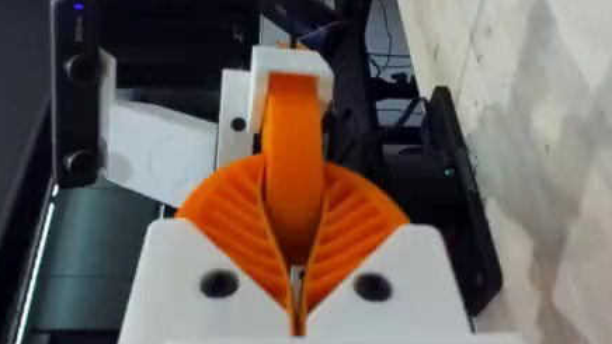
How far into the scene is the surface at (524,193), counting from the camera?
0.34 meters
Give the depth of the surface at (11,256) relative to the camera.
2.57 meters
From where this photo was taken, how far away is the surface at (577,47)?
0.28 meters
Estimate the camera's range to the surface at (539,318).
0.32 meters
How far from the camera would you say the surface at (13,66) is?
3.02 meters
